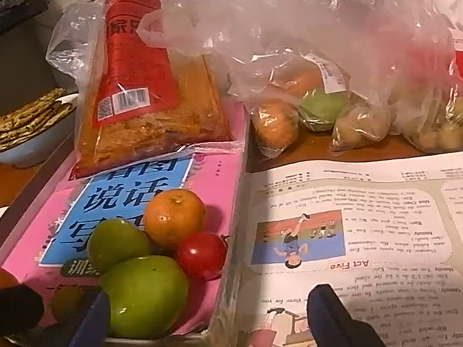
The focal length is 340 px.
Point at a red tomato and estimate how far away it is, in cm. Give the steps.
Location: (201, 253)
Endpoints: (177, 248), (224, 260)
Size in the image = √((224 − 177)² + (260 − 248)²) = 49 px
Real size ≈ 2.8 cm
Depth = focal length × real size / size in the image = 340 × 2.8 / 49 = 19.4 cm
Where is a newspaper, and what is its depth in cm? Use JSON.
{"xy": [424, 248], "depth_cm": 18.0}
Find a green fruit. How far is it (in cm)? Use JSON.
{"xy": [116, 240], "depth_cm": 19.2}
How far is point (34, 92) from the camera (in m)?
1.175
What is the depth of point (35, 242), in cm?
28.0
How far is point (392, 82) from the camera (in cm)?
22.8
